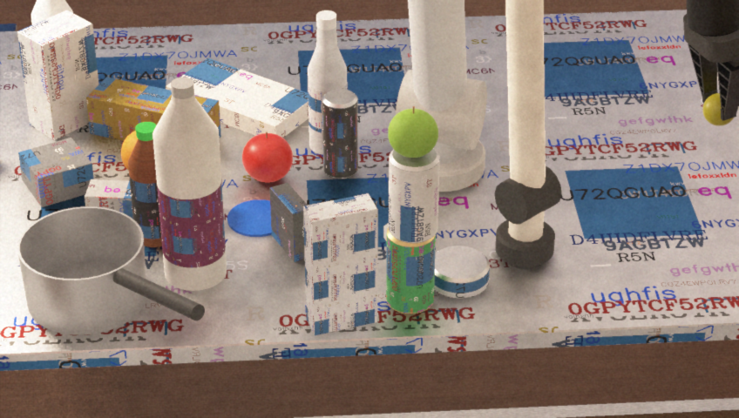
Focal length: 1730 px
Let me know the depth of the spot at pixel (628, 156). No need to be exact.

9 ft

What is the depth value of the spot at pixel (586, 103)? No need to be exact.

9 ft

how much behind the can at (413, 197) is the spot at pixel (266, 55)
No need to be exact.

2 ft

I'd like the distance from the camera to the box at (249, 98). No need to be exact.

9 ft

